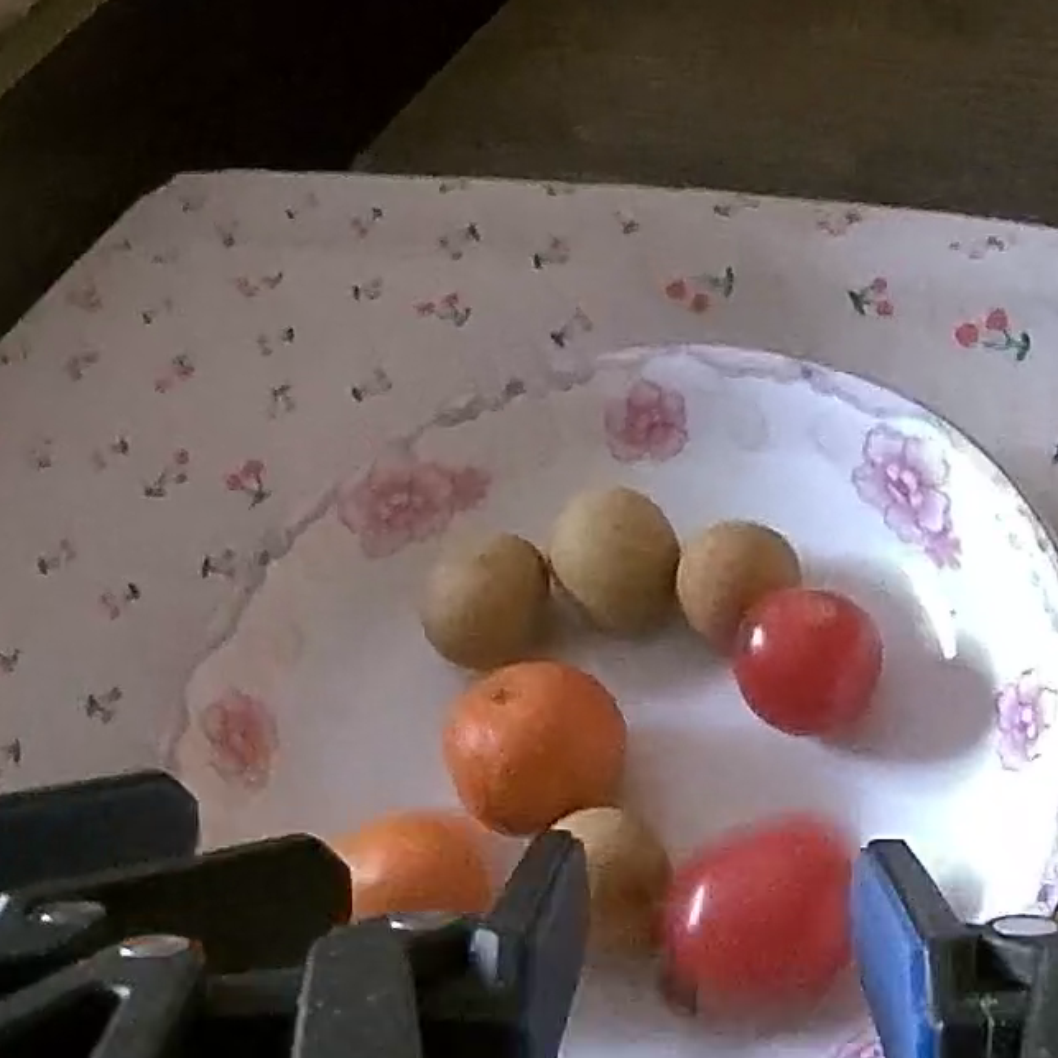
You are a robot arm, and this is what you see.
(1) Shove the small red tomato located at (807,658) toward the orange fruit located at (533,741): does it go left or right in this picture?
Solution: left
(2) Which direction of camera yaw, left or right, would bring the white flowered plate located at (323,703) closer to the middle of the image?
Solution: left
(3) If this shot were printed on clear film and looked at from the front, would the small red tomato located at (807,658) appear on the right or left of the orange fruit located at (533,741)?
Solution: right
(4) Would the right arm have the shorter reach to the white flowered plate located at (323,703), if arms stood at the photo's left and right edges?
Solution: no
